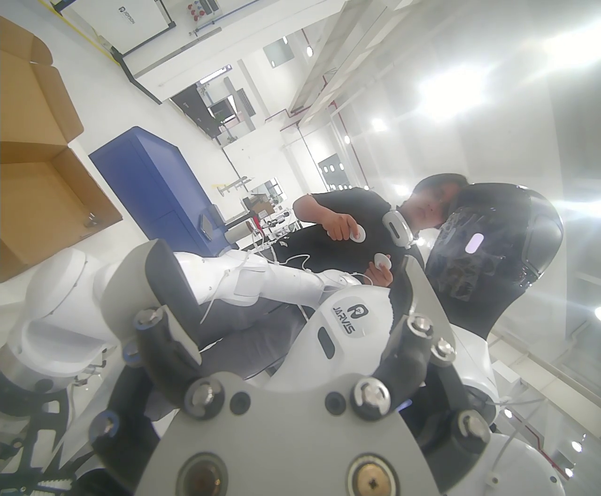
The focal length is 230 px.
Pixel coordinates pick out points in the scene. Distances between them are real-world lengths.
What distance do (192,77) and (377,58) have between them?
3.747 metres

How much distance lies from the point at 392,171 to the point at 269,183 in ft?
10.878

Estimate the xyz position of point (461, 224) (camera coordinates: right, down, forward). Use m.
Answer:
(0.305, -0.043, 0.393)

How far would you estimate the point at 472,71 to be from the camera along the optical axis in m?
3.124

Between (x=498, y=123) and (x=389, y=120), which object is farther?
(x=389, y=120)

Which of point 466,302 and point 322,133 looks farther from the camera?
point 322,133

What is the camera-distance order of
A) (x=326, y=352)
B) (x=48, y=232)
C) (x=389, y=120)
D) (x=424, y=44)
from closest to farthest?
(x=326, y=352)
(x=48, y=232)
(x=424, y=44)
(x=389, y=120)

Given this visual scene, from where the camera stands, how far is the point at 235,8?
10.249ft

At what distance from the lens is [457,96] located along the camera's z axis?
351.5cm

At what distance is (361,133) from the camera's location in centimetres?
586.5

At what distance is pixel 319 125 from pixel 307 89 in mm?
983

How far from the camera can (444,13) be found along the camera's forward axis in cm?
300.7

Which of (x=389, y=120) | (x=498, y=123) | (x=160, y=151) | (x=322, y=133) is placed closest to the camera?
(x=160, y=151)

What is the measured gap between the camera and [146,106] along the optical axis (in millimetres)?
3718

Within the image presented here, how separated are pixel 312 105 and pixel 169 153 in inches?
255.26

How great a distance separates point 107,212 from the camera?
0.582 meters

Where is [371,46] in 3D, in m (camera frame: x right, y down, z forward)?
(1.646, -4.145, 4.393)

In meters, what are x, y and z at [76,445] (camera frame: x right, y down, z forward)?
(-0.323, 0.295, 0.296)

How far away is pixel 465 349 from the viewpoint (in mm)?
324

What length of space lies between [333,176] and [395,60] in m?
3.131

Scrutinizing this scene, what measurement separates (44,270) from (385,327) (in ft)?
1.348

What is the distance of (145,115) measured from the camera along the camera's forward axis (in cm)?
349.2

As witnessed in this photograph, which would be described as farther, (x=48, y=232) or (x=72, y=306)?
(x=48, y=232)
